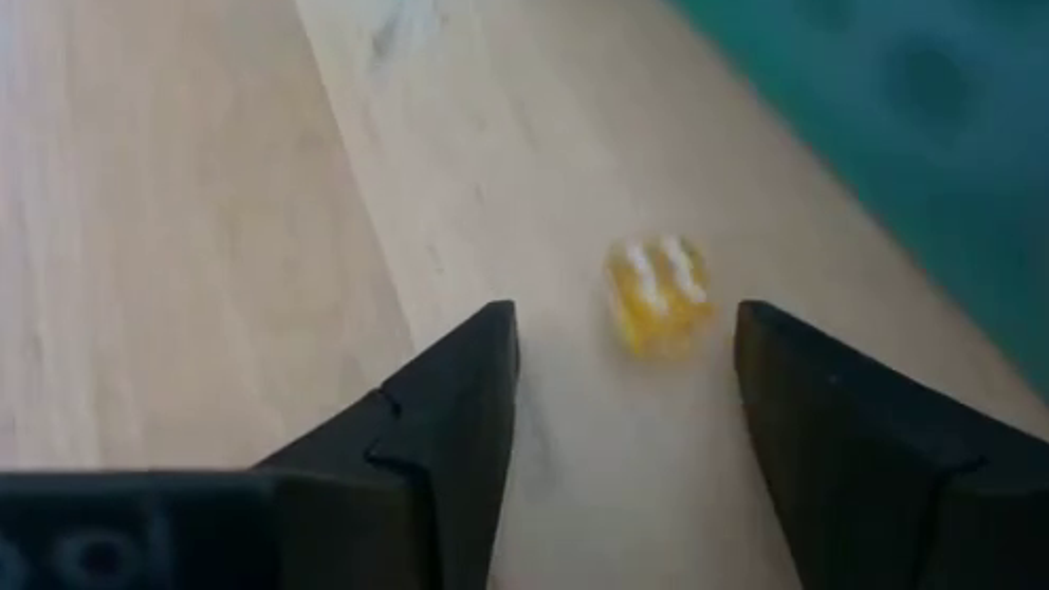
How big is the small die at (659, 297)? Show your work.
True size ≈ 2.0 cm
Opposite edges: (650, 239), (669, 354)
Size in the image = sqrt((669 - 650)^2 + (354 - 239)^2) = 117 px
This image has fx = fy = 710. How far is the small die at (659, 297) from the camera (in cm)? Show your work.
Depth = focal length * true size / size in the image = 710 * 2.0 / 117 = 12.1 cm
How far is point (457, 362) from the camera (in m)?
0.085
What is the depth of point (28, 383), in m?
0.115
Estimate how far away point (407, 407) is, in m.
0.073
